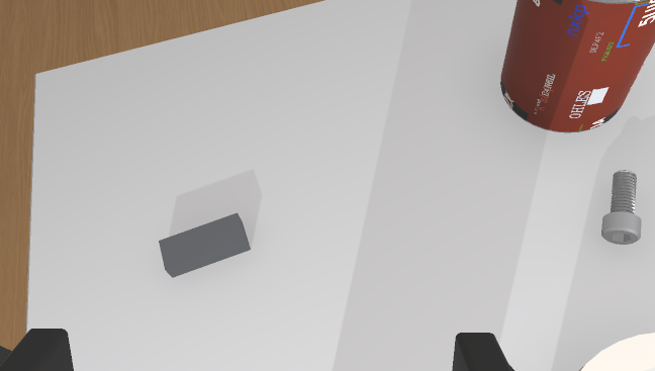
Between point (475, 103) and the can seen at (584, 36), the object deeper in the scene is point (475, 103).
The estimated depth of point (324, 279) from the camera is 13.2 in.
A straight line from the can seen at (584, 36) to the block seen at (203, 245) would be 9.0 in long.
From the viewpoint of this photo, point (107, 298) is 13.5 in away.
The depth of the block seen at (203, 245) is 13.4 in.
